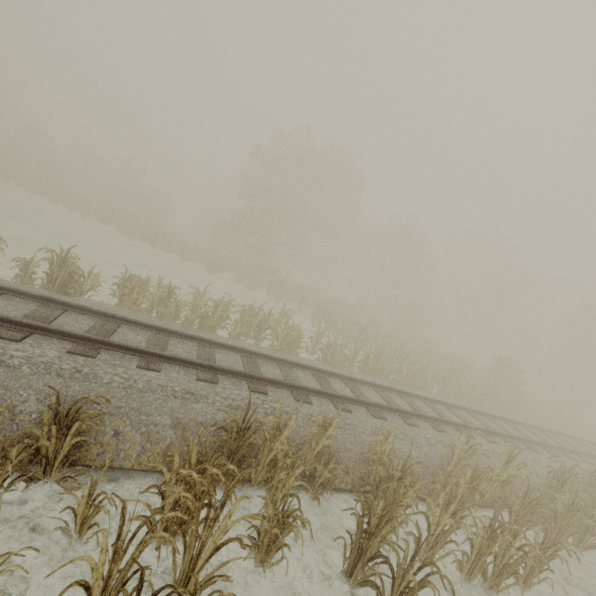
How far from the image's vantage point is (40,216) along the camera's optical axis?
73.2ft

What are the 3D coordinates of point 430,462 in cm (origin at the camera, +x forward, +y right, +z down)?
(752, 335, 415)

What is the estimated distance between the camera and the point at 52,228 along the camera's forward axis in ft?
65.5

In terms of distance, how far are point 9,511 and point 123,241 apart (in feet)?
80.9

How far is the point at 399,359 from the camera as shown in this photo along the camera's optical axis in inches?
557

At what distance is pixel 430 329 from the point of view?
104 feet

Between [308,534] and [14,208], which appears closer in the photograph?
[308,534]

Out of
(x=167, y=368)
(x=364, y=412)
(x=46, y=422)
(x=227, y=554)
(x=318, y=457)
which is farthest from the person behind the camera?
(x=364, y=412)

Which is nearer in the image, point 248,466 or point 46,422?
point 46,422

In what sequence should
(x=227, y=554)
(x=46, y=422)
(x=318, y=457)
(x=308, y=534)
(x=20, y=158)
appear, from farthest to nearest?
(x=20, y=158) > (x=318, y=457) > (x=308, y=534) > (x=227, y=554) > (x=46, y=422)

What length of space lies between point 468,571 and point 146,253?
82.0 feet

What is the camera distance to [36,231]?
57.7 feet

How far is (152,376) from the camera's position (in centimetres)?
601

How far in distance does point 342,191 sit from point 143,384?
3092cm

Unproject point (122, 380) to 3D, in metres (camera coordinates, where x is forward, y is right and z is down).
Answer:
(5.63, -3.32, 1.56)

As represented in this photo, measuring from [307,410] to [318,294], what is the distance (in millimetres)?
20701

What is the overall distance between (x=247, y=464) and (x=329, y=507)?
1857 millimetres

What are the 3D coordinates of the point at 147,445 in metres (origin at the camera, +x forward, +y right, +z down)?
(4.84, -2.44, 2.40)

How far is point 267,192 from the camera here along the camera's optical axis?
27578 mm

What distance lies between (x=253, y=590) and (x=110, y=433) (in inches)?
121

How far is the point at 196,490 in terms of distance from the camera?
149 inches

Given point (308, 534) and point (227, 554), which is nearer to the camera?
point (227, 554)
